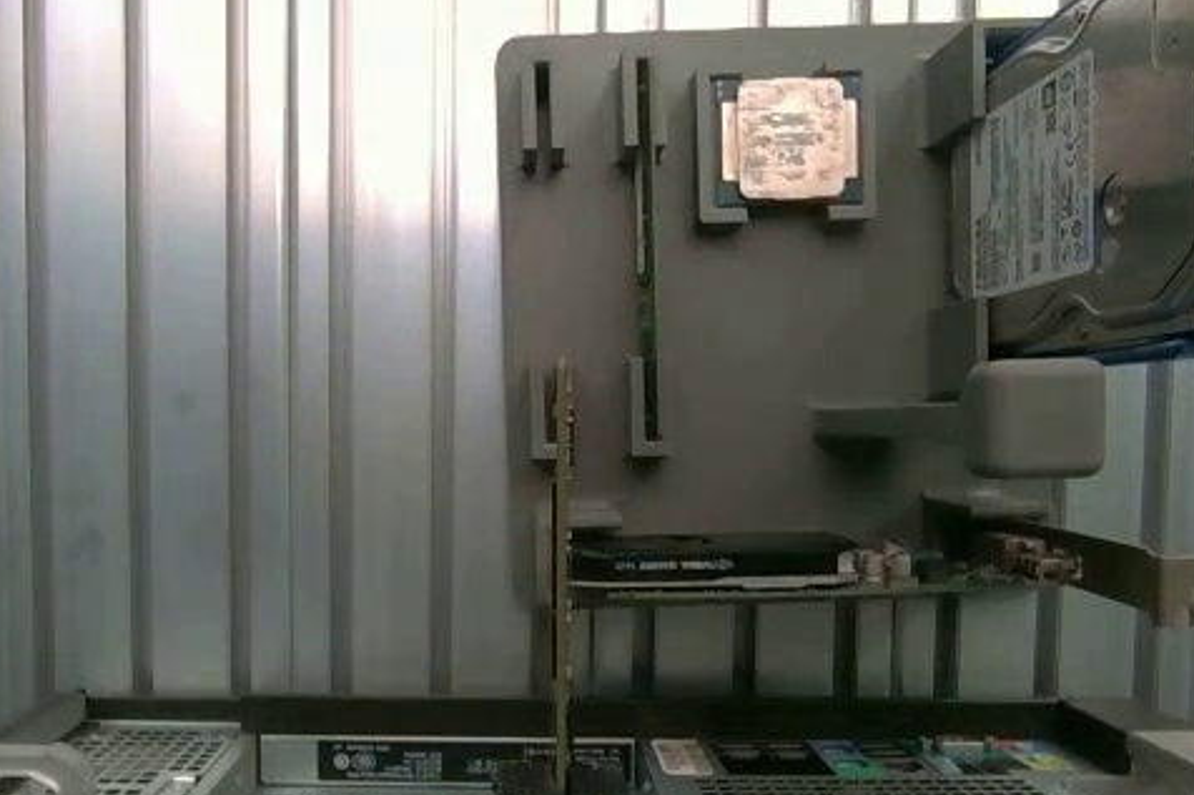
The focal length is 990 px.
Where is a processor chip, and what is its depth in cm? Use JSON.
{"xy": [793, 119], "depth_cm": 35.1}
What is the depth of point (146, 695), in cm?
38.2
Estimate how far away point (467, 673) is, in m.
0.382
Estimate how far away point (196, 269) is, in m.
0.377
